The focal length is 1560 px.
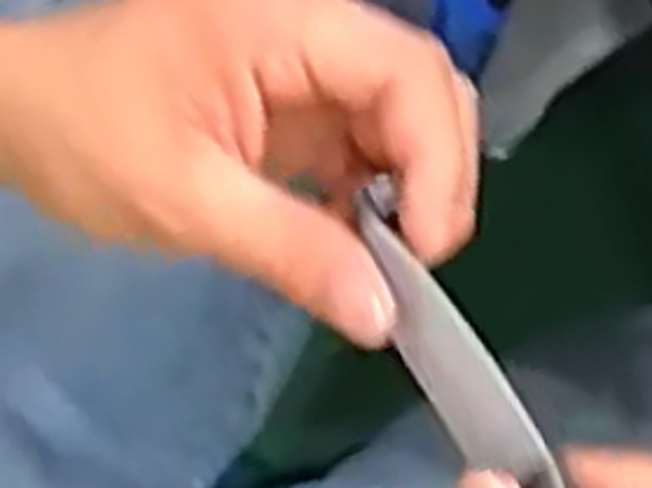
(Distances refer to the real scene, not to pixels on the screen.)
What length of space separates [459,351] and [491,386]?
0.43 inches

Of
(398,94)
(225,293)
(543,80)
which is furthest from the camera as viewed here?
(543,80)

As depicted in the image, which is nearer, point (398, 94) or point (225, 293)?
point (398, 94)

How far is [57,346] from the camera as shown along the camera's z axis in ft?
1.801

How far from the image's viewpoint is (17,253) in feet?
1.756

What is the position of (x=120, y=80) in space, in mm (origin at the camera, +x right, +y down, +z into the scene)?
(-49, -39, 371)

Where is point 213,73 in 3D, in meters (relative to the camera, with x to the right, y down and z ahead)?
(-0.026, -0.040, 0.363)

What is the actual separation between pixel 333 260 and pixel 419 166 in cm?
3.0

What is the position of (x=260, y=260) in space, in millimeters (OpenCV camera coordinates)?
(-15, 4, 367)

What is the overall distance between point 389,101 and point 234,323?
0.300 meters

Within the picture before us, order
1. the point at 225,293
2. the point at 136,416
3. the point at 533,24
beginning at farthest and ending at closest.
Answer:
the point at 533,24
the point at 225,293
the point at 136,416

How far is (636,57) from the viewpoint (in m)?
1.116

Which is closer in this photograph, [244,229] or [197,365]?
[244,229]

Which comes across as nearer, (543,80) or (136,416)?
(136,416)

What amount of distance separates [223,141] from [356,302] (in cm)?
5.0

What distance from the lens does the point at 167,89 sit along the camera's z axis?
0.367m

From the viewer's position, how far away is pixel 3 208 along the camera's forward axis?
0.542 m

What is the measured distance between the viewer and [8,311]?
0.531 m

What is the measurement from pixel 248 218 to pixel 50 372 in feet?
0.647

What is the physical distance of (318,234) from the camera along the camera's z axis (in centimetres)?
36.8

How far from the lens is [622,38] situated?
3.658ft

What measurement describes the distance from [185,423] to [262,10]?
0.890ft

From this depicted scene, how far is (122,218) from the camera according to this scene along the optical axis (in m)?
0.372
